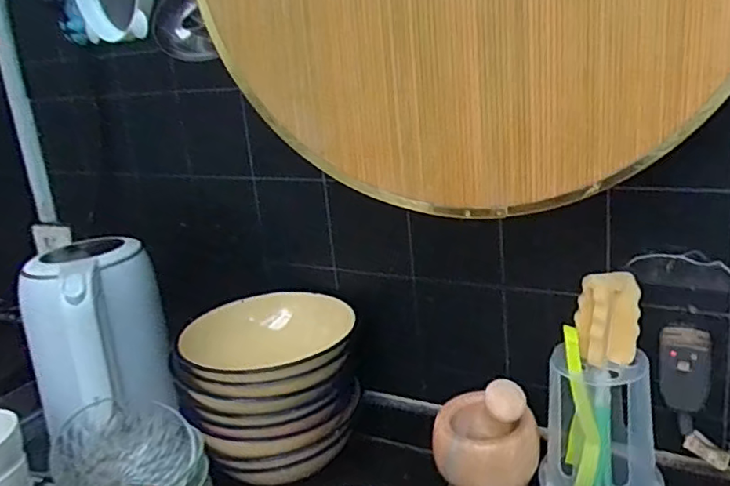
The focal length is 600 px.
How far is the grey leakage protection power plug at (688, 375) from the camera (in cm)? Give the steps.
Edge pixels: (684, 326), (684, 413)
Actual span ≈ 8.1 cm
Span in pixels = 413 − 326 = 87 px
Depth = focal length × actual span ÷ span in pixels = 600 × 8.1 ÷ 87 = 55.9 cm
